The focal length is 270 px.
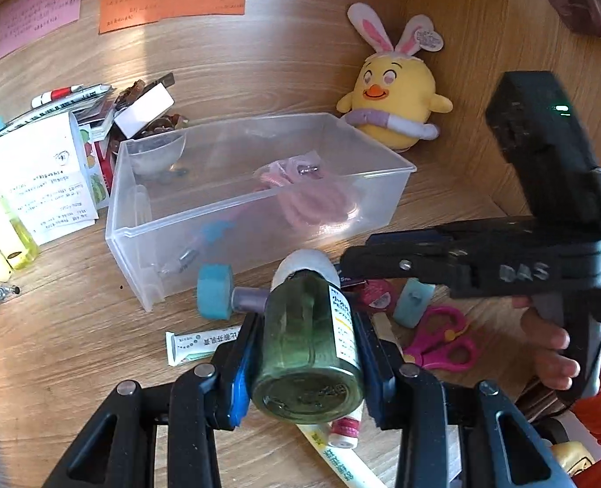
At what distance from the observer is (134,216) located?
0.215 meters

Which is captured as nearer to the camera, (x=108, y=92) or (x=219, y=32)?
(x=108, y=92)

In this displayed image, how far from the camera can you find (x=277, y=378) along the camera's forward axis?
7.8cm

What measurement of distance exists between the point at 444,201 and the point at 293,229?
24.8 cm

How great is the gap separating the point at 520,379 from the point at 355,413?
164 mm

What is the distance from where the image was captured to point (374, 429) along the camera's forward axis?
0.134 metres

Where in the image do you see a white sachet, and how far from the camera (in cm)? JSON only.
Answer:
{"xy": [202, 341], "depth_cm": 15.9}

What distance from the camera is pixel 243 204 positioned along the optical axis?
0.167 m

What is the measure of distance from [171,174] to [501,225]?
329mm

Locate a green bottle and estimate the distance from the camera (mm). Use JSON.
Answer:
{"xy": [308, 345], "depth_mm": 82}

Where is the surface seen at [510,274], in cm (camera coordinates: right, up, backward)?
(8.0, -1.1, -8.0)

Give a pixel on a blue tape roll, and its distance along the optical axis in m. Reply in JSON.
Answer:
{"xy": [215, 290], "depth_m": 0.163}

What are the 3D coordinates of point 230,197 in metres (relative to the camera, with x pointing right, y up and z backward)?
(-0.078, 0.052, -0.291)

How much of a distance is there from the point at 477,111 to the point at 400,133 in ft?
0.507

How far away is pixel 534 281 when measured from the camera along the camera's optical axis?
0.076 metres

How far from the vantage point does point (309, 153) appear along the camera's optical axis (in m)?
0.316

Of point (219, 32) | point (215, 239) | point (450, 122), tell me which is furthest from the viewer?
point (450, 122)

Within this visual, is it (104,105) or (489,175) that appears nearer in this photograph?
(104,105)

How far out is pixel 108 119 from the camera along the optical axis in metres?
0.230

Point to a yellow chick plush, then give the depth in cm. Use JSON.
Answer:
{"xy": [391, 99], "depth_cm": 35.4}

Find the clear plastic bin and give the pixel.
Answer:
[246, 213]

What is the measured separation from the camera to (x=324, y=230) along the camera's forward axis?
9.26 inches
